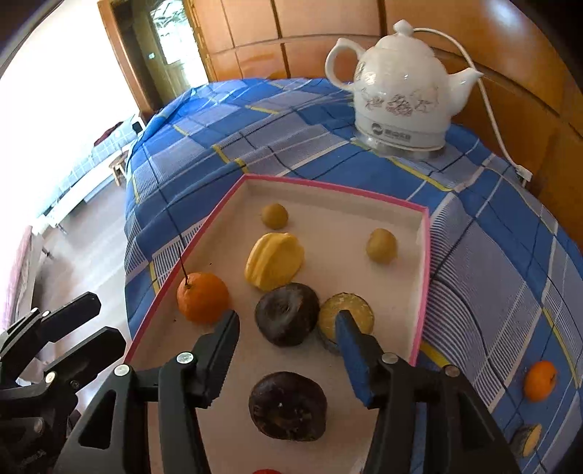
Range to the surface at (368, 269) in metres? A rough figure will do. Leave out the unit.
0.17
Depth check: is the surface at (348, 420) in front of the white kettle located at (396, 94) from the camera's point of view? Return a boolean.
true
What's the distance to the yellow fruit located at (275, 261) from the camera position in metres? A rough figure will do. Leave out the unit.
0.17
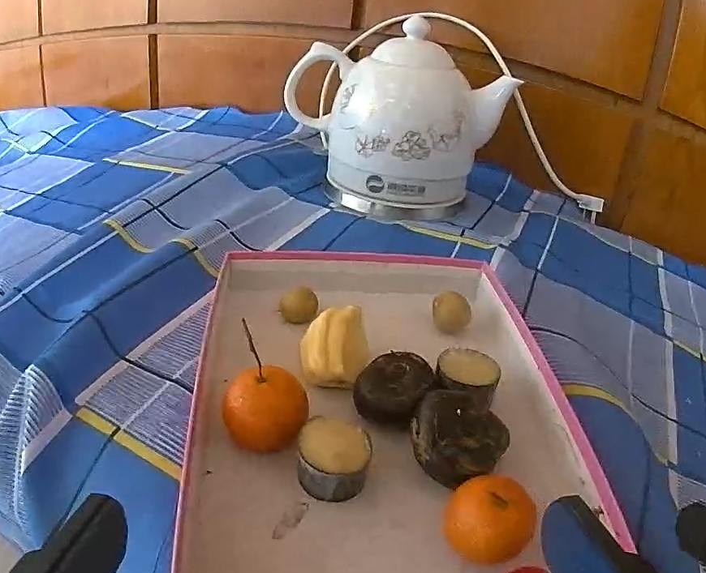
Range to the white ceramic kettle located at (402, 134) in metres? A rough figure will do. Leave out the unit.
0.44
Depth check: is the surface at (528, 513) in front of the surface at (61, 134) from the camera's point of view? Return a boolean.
true
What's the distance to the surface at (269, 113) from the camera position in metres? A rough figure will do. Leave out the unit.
0.73
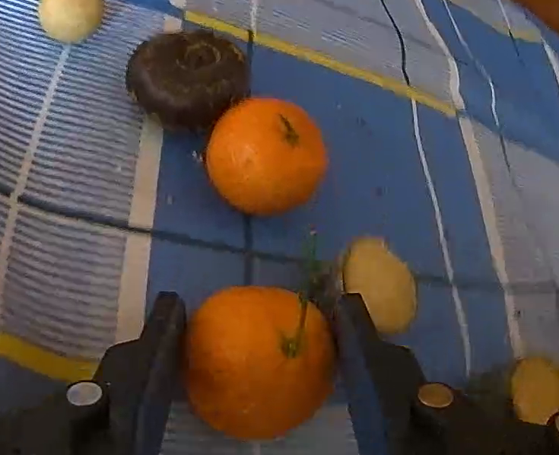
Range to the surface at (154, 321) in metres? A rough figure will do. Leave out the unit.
0.10
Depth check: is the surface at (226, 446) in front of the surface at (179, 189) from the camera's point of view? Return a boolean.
true
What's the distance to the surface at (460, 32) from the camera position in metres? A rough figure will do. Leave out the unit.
0.32
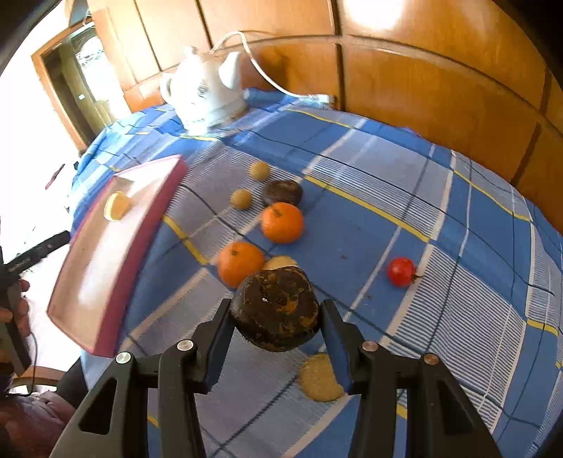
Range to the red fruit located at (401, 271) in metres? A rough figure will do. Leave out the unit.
0.16
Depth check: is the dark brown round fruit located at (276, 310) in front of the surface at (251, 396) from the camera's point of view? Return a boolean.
true
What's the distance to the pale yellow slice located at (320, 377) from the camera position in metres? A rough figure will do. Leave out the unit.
0.12
